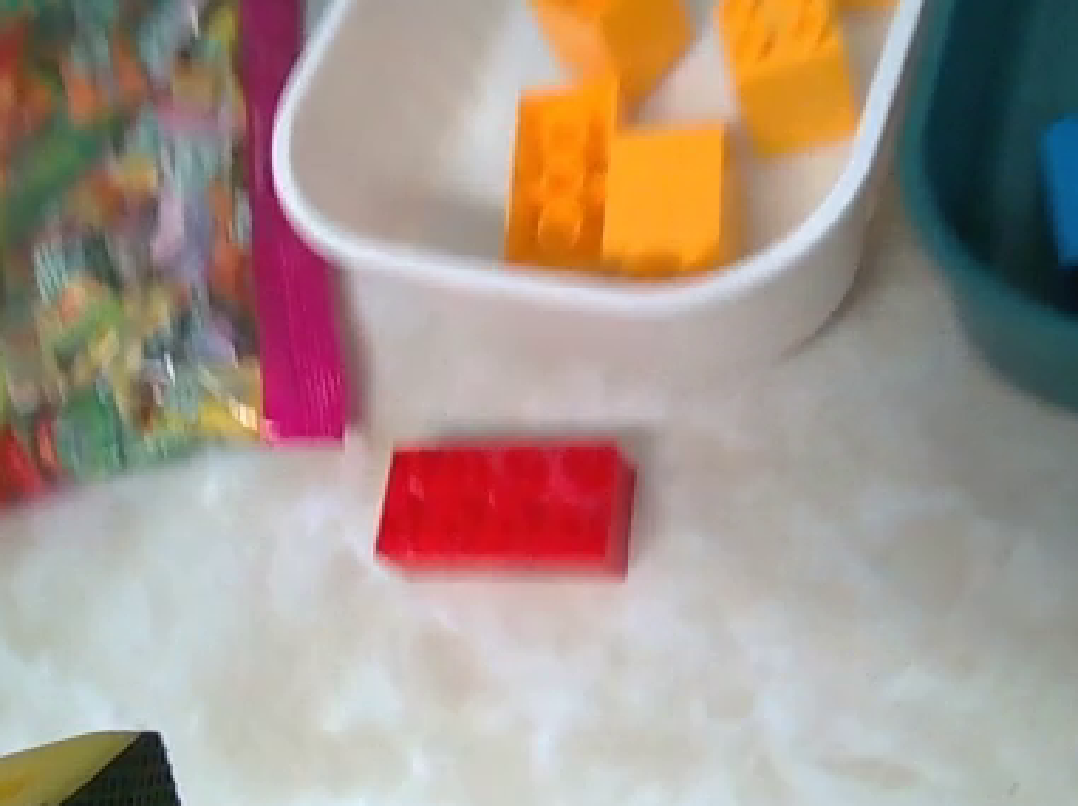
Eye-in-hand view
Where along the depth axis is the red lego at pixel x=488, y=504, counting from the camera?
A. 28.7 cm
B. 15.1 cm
A
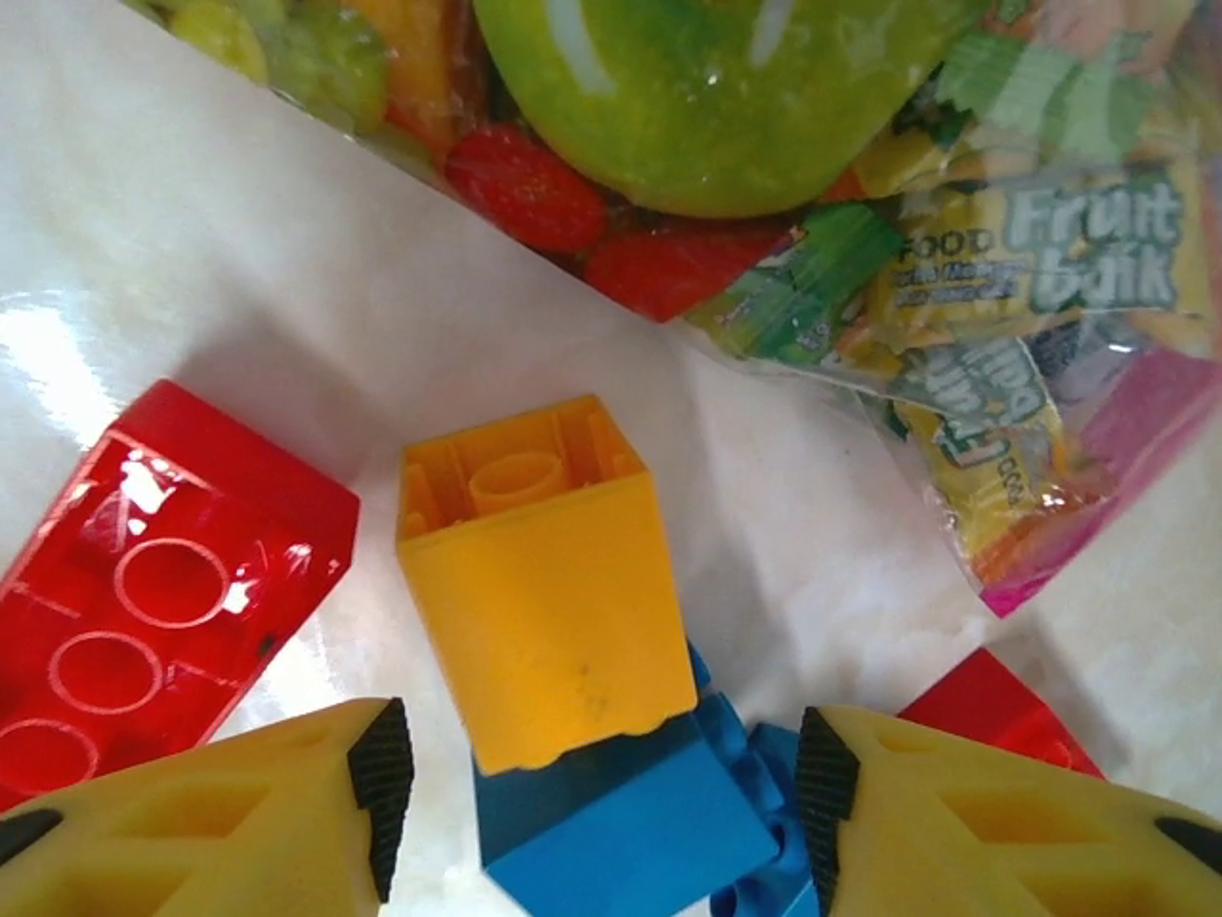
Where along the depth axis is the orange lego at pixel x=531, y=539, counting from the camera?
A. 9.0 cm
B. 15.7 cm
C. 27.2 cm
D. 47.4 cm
A
